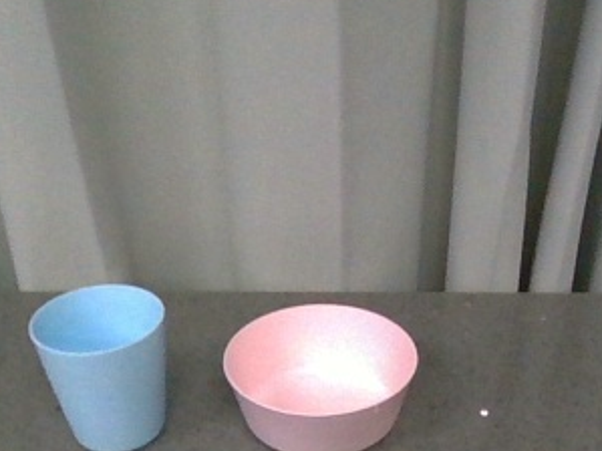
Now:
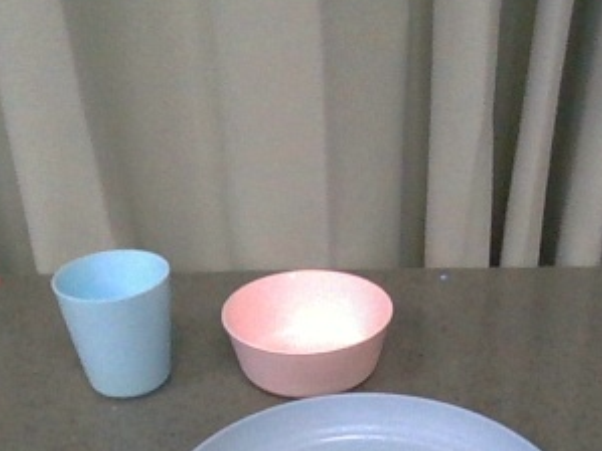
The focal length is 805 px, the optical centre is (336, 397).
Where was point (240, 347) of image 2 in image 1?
[244, 401]
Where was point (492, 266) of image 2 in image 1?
[521, 292]
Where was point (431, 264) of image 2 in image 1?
[454, 288]
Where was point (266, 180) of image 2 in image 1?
[274, 194]
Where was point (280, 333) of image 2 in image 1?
[290, 384]
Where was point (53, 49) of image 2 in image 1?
[34, 46]
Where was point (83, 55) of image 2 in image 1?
[69, 53]
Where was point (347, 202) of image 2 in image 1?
[363, 220]
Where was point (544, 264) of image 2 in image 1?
[578, 290]
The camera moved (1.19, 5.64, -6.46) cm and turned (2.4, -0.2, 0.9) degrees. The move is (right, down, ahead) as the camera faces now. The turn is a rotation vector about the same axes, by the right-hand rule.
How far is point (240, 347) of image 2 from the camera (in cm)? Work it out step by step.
In image 1: (244, 401)
Lens distortion: small
Without the rotation = (244, 401) rotated by (-2.4, 0.2, -0.9) degrees = (247, 436)
Parallax in y = 436 - 347 = 89 px
Pixels from centre = 436 - 397 = 39 px
Depth = (focal length * move down - pixels from centre * move ahead) / parallax = (805 * 5.64 - 39 * (-6.46)) / 89 = (4540.2 - (-251.94)) / 89 = 4792.14 / 89 = 53.8 cm
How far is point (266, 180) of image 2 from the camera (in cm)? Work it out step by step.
In image 1: (274, 194)
Lens distortion: small
Without the rotation = (274, 194) rotated by (-2.4, 0.2, -0.9) degrees = (275, 231)
Parallax in y = 231 - 180 = 51 px
Pixels from centre = 231 - 397 = -166 px
Depth = (focal length * move down - pixels from centre * move ahead) / parallax = (805 * 5.64 - (-166) * (-6.46)) / 51 = (4540.2 - 1072.36) / 51 = 3467.84 / 51 = 68.0 cm
